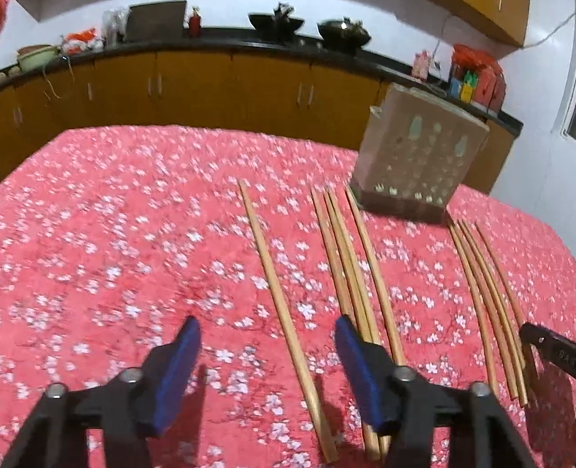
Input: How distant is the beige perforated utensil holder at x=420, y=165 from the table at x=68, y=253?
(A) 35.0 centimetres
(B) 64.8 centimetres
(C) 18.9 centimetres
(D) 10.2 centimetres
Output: (A)
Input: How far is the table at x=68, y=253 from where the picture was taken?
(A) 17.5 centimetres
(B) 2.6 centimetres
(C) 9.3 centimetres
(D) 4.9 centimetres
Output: (A)
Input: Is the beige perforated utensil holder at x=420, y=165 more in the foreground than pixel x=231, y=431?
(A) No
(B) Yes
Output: (A)
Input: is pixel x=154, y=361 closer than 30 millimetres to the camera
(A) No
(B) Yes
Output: (A)
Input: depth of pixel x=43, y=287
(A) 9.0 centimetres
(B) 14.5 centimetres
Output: (B)
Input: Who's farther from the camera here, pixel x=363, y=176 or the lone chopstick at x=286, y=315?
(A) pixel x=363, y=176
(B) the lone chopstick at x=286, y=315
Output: (A)
